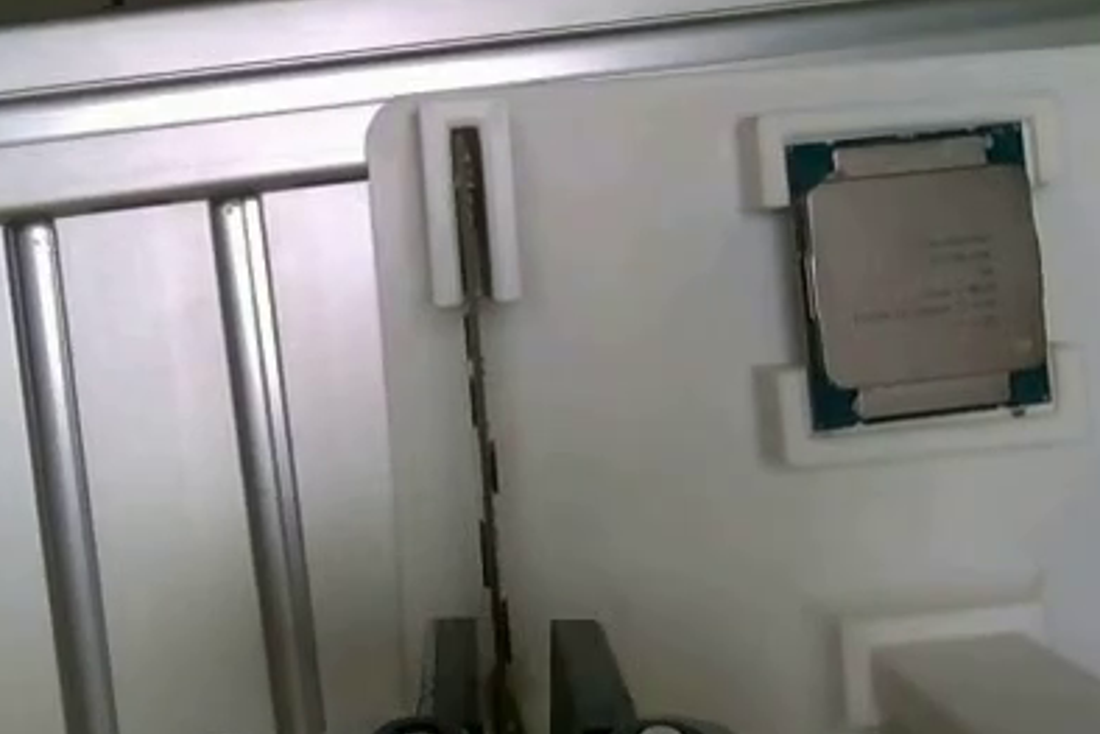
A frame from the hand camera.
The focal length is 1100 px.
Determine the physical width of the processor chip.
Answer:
0.044 m
